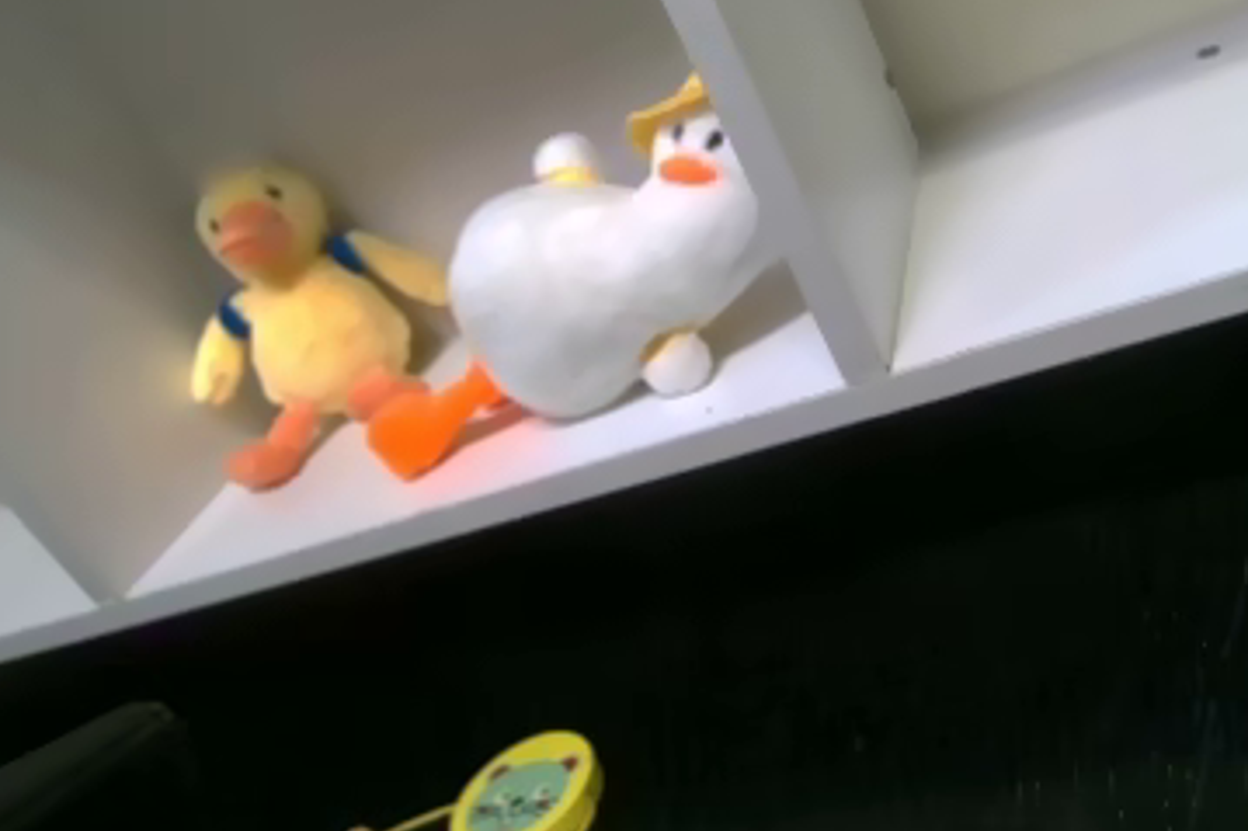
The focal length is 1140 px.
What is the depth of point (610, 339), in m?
0.357
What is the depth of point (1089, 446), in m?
0.393
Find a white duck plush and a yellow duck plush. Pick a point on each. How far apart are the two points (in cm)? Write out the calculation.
White duck plush: pixel (599, 269), depth ≈ 34.7 cm
Yellow duck plush: pixel (307, 321), depth ≈ 46.7 cm
Offset across the image ≈ 13.5 cm
Depth offset = 46.7 - 34.7 = 12.0 cm
Straight-line distance = sqrt(offset across the image^2 + depth offset^2) = sqrt(13.5^2 + 12.0^2) = 18.1 cm
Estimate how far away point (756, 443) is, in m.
0.336
